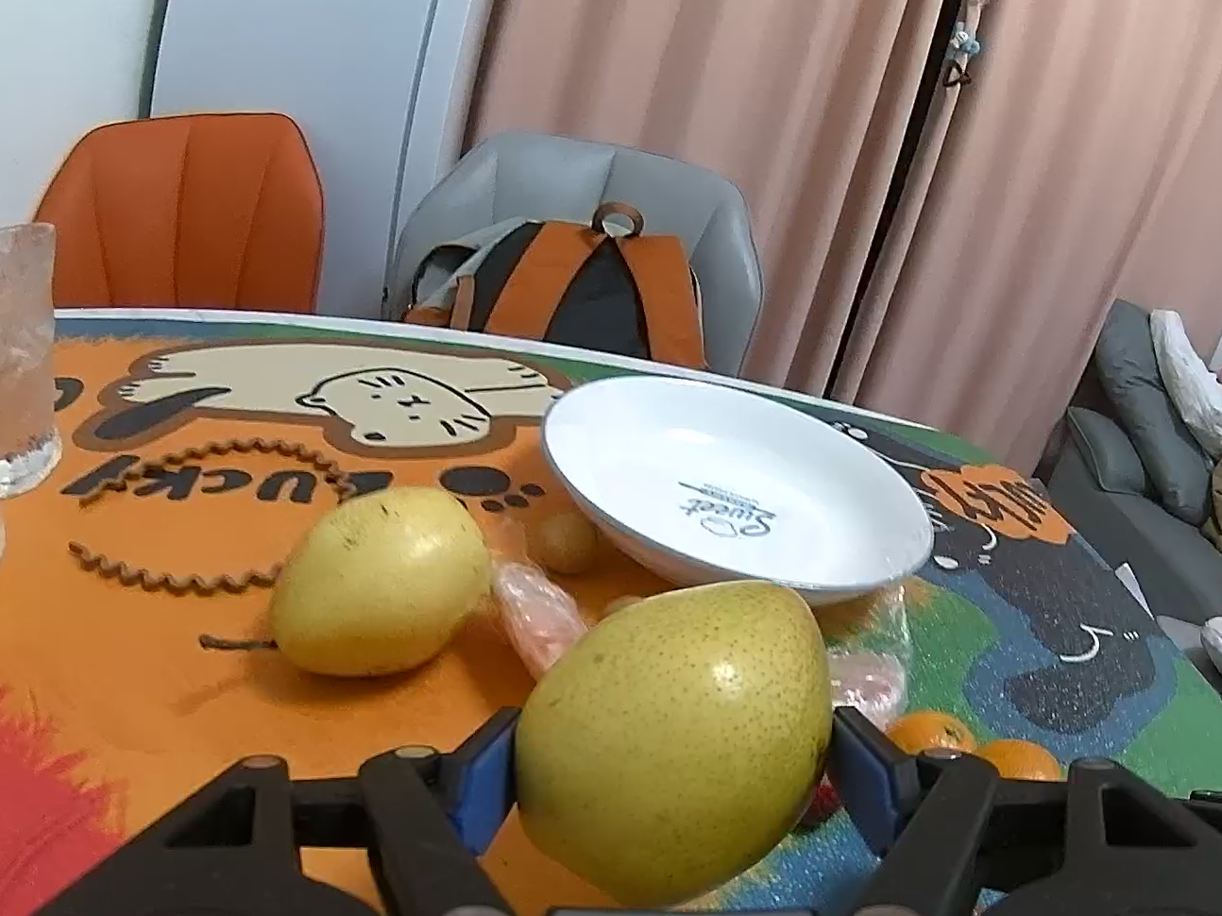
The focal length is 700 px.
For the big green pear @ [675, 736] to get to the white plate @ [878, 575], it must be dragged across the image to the right.
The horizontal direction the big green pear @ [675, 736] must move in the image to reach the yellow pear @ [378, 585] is left.
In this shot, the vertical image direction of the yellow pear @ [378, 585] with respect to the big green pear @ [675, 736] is up.
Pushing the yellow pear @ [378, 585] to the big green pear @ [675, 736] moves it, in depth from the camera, closer
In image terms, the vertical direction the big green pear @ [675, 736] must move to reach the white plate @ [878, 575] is up.
